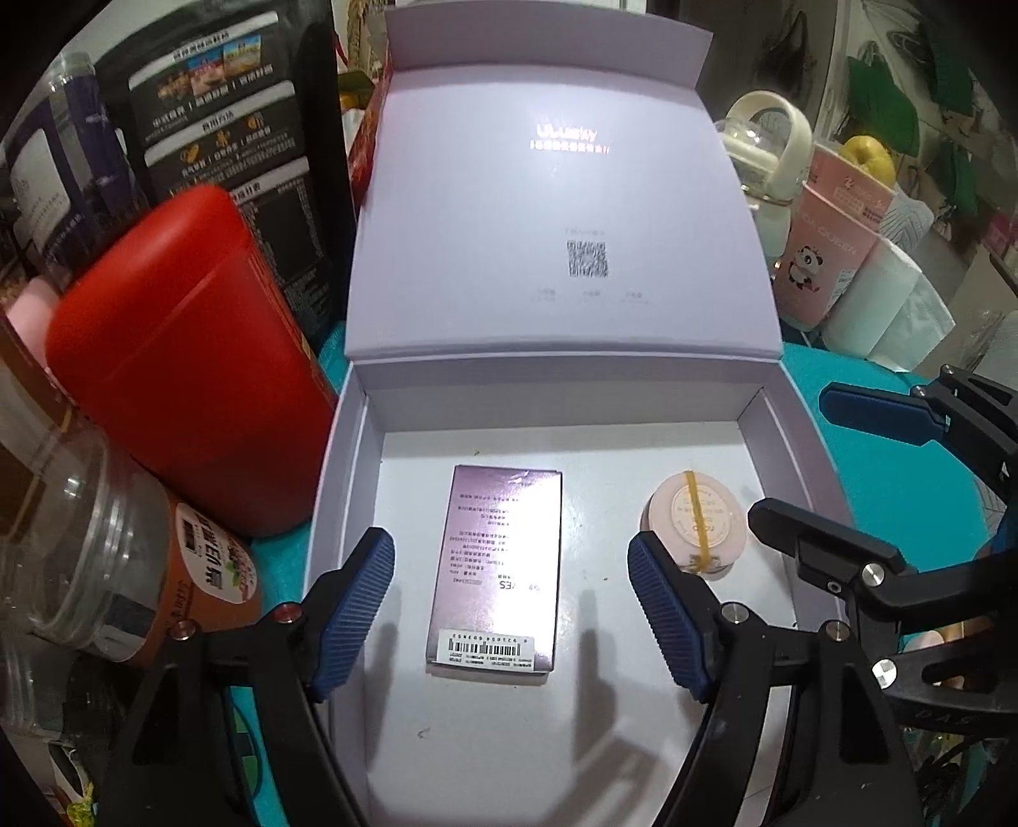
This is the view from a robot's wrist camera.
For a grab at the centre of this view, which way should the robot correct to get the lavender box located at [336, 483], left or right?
left

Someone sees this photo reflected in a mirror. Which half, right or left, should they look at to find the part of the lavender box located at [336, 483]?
right

